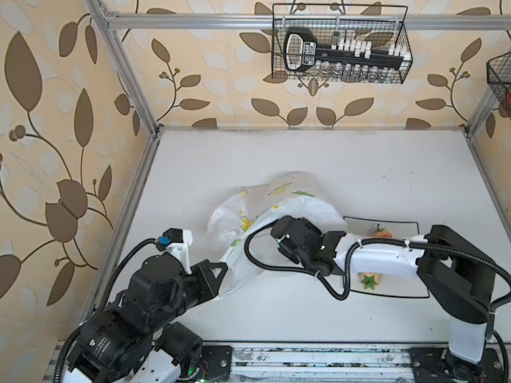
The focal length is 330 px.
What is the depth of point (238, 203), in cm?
87.4
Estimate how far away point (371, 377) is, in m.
0.740
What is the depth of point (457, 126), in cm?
125.4
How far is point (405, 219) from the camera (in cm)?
97.9
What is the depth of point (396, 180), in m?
1.085
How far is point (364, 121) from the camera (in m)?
1.243
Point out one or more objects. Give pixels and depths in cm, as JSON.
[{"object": "aluminium corner post", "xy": [484, 108], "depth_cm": 117.2}, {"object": "aluminium base rail", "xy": [256, 378], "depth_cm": 74.0}, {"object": "black socket tool set", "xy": [302, 53], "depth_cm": 86.3}]
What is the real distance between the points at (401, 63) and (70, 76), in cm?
83.1
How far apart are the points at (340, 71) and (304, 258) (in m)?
0.506
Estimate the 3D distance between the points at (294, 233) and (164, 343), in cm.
33.1
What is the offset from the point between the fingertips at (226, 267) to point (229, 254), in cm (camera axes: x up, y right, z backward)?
2.5, 0.4, -1.2
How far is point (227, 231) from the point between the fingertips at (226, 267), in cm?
11.8
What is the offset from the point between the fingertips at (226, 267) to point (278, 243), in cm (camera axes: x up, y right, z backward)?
5.1, 10.8, 0.3
